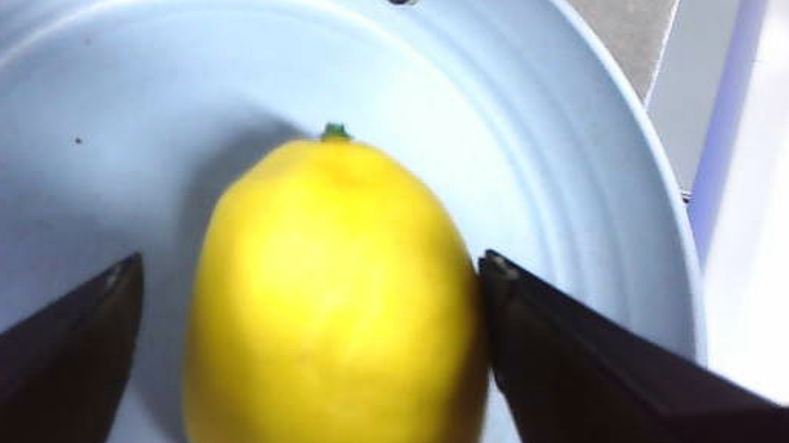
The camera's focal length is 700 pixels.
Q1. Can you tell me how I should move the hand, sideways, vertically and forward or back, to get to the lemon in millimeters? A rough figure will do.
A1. 2 mm right, 5 mm down and 16 mm back, relative to the hand.

